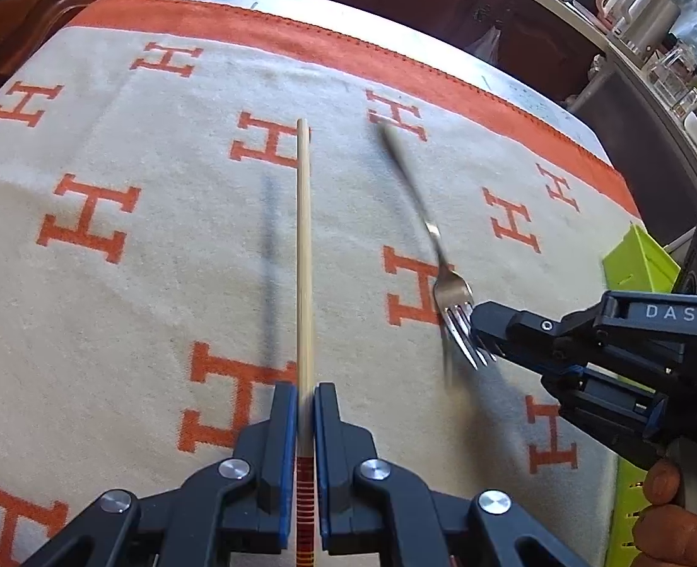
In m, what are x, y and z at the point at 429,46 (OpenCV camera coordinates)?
(0.107, -0.290, 0.408)

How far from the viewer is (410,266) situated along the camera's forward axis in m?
0.221

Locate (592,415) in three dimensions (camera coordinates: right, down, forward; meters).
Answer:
(0.116, 0.060, 0.149)

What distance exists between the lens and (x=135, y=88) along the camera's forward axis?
21.3 cm

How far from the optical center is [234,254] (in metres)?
0.184

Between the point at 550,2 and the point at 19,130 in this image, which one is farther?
the point at 550,2

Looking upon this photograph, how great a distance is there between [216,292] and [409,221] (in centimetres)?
12.6

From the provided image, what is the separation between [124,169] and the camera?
182mm

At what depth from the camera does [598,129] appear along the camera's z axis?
89.8cm

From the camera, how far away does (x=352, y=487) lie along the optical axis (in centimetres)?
7.8

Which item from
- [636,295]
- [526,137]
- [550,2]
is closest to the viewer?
[636,295]

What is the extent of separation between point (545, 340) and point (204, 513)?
16.1cm

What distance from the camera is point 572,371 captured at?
0.163 m

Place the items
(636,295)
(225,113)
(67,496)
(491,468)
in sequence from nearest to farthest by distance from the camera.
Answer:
(67,496) → (636,295) → (491,468) → (225,113)

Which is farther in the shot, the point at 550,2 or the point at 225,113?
the point at 550,2

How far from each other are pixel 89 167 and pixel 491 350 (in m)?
0.245

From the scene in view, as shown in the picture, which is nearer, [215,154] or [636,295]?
[636,295]

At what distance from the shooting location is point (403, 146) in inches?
10.74

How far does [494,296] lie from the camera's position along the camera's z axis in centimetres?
23.6

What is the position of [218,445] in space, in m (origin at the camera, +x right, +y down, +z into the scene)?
(-0.052, 0.066, 0.142)

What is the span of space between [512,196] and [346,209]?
160 mm

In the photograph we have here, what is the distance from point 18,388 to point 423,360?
0.194 meters
